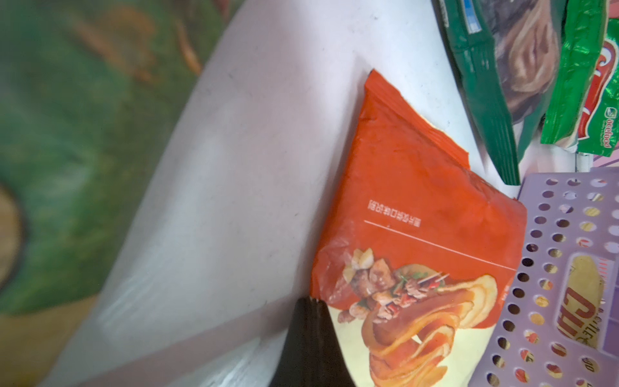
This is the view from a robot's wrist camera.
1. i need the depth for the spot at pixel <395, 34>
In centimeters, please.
11.2 centimeters.
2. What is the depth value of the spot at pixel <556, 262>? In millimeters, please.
Looks like 197 millimeters.
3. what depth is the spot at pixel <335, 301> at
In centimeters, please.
Maybe 9.3 centimeters.
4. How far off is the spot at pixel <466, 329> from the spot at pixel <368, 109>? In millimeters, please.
Looks like 151 millimeters.
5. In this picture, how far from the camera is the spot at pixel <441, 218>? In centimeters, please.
10.9 centimeters from the camera.
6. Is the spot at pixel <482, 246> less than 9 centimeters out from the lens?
nope
